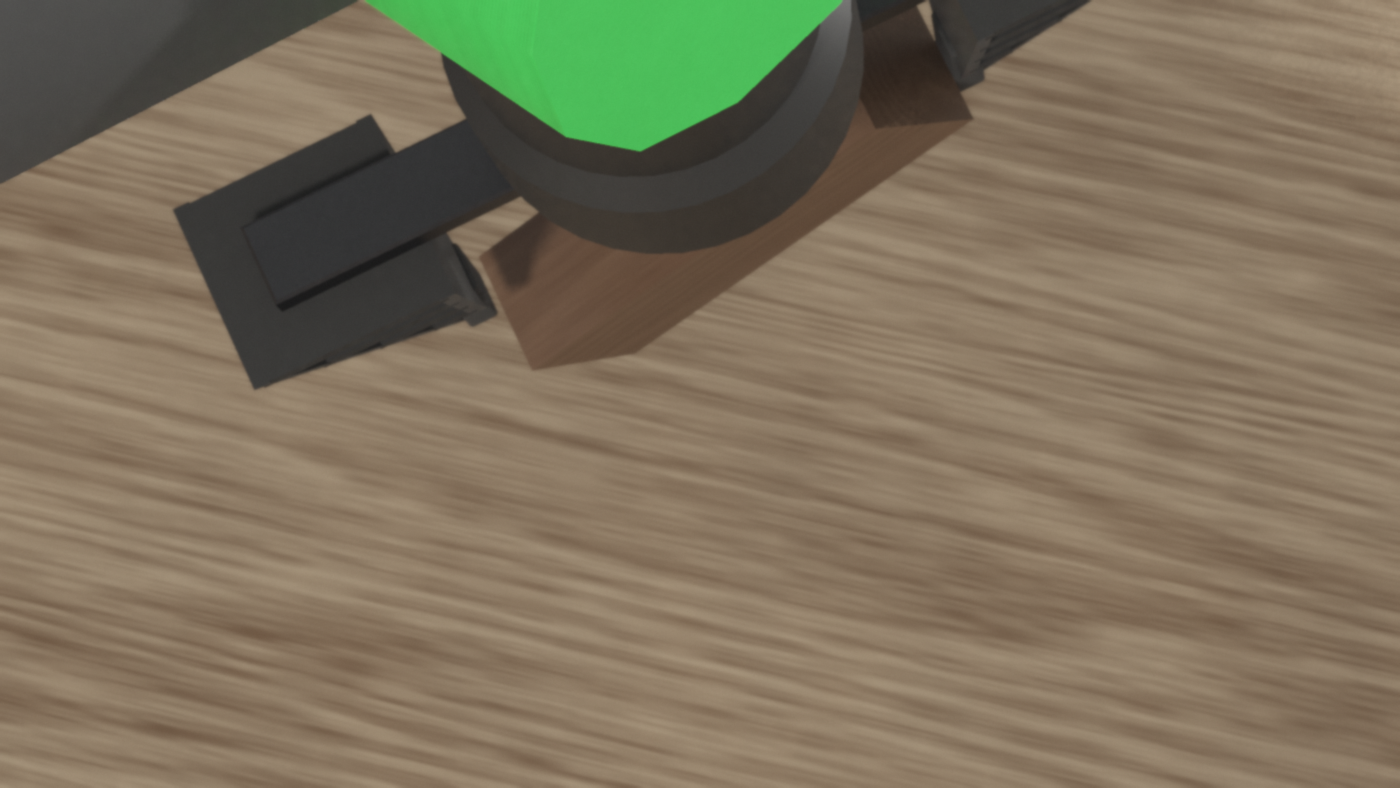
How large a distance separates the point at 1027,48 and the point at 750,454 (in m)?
0.137

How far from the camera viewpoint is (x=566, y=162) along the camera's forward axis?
0.535 m

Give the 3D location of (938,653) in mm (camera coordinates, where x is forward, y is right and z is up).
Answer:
(897, 53, -58)

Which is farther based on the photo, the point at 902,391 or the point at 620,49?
the point at 902,391

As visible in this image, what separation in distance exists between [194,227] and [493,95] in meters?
0.087

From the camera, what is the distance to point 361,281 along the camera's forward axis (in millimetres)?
583

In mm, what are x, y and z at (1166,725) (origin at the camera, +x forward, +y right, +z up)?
(887, 103, -73)

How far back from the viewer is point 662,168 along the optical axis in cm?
53.3

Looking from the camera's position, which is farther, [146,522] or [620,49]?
[146,522]

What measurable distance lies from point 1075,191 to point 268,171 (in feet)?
1.347

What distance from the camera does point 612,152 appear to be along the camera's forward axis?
523mm

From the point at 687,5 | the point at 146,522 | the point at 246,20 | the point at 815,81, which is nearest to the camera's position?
the point at 246,20

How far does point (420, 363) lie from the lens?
3.088 feet

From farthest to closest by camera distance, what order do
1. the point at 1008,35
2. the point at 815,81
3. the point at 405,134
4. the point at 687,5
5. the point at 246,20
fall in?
the point at 405,134 → the point at 1008,35 → the point at 815,81 → the point at 687,5 → the point at 246,20

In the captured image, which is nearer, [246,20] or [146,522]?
[246,20]

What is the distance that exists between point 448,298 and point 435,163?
0.065ft

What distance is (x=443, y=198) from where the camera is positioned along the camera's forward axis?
57.8 cm

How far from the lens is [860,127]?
619 mm

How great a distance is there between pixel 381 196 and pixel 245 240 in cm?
2.2

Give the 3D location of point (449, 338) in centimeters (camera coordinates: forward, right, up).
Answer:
(94.5, -5.9, 1.3)

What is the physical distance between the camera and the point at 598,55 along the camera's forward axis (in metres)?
0.385

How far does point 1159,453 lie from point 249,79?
243 millimetres

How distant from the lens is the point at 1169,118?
980 millimetres
